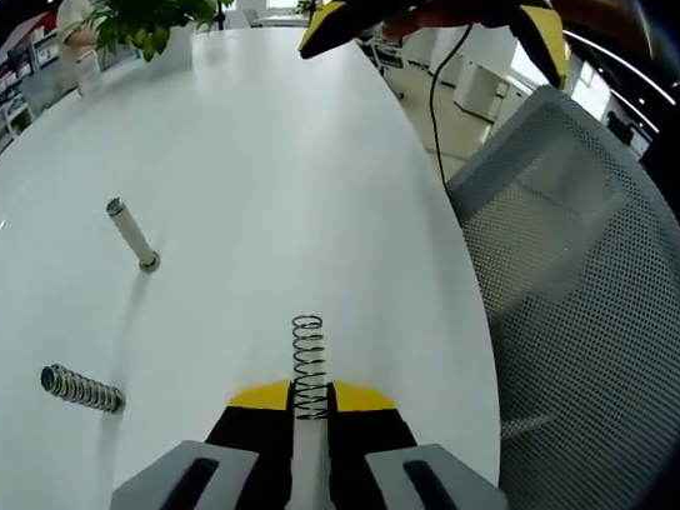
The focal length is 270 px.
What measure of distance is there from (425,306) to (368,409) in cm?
9.9

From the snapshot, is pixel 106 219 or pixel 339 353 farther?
pixel 106 219

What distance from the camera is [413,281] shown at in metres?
0.18

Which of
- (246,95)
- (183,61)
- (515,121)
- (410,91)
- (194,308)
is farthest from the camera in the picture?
(410,91)

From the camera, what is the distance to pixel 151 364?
112 mm

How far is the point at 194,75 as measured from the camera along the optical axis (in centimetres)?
40.6

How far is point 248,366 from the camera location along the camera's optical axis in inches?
4.95

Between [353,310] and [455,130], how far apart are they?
2857mm

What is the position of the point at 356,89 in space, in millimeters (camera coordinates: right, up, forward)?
(36, 290, 398)

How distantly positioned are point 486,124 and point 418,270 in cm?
372.1

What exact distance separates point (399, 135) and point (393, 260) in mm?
199

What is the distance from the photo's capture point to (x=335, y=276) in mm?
169

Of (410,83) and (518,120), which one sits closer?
(518,120)

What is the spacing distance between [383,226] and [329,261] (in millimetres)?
55

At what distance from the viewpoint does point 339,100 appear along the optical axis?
34.9cm

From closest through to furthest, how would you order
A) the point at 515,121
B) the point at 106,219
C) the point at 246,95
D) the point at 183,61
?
the point at 106,219 → the point at 515,121 → the point at 246,95 → the point at 183,61

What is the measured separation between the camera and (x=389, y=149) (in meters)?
0.28

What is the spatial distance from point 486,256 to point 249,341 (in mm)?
220

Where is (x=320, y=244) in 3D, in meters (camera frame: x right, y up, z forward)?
(-0.013, 0.007, 0.182)

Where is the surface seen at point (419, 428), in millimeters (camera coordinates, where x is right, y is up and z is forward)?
(46, -95, 119)

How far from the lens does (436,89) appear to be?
3363 millimetres

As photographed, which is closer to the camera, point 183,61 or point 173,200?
point 173,200

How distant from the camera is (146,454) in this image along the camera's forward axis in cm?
8.1
